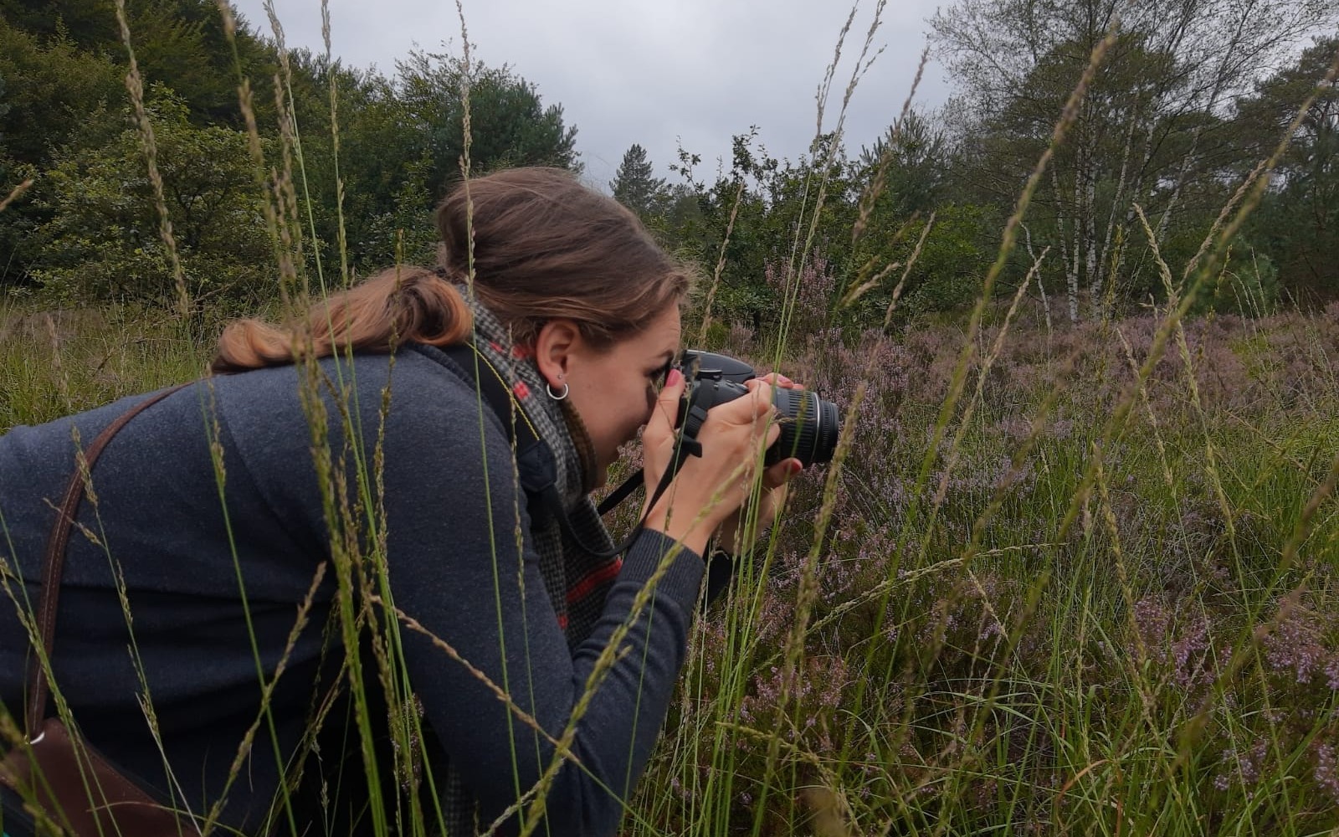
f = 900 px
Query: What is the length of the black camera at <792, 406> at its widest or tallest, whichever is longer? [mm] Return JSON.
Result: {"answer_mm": 177}
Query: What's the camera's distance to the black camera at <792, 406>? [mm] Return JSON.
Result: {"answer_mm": 861}
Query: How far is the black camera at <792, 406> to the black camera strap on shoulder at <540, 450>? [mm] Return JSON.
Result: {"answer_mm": 245}
